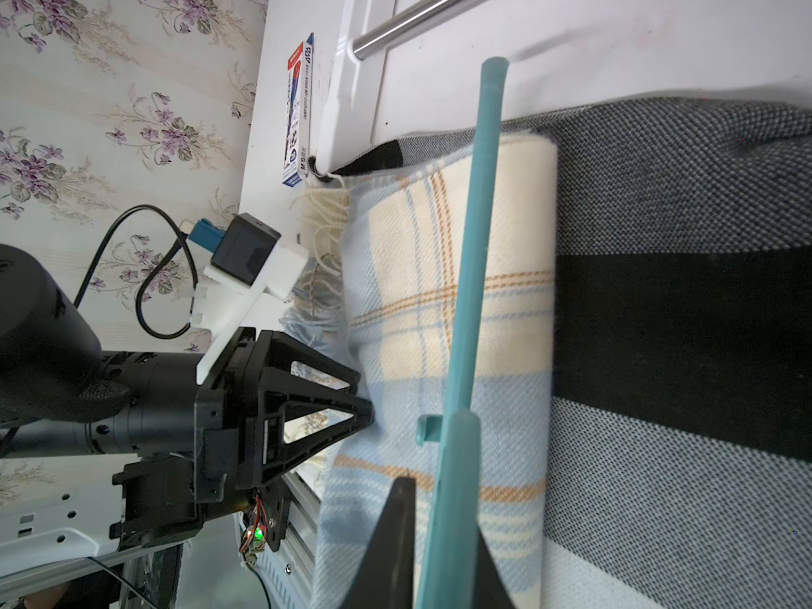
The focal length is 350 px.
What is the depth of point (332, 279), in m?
0.33
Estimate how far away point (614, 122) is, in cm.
17.4
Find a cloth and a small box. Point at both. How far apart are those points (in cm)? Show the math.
Cloth: pixel (403, 234), depth ≈ 21.8 cm
Small box: pixel (299, 63), depth ≈ 47.5 cm
Gap in the image plane ≈ 30.2 cm
Depth gap = 47.5 - 21.8 = 25.7 cm
Total distance = sqrt(gap in the image plane^2 + depth gap^2) = sqrt(30.2^2 + 25.7^2) = 39.7 cm
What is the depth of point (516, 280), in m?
0.18
